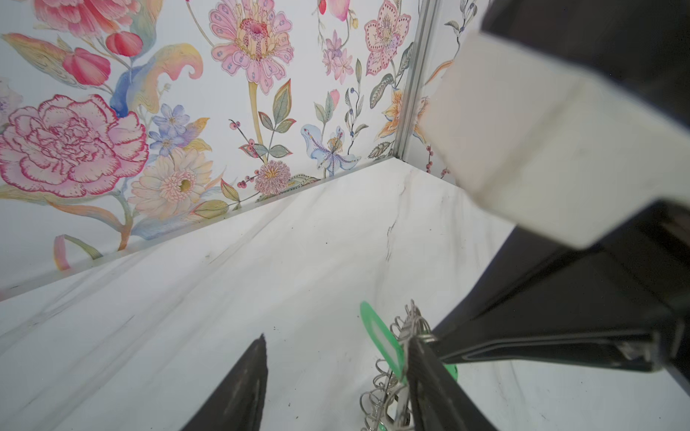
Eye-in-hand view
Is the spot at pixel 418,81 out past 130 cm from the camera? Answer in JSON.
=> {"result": false}
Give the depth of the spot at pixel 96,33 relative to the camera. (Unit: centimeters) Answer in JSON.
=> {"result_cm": 29.8}
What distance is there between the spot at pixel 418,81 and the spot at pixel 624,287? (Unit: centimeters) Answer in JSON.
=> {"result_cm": 78.8}
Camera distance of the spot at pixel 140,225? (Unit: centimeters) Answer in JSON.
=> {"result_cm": 42.9}
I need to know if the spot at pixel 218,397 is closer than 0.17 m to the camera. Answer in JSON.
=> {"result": true}
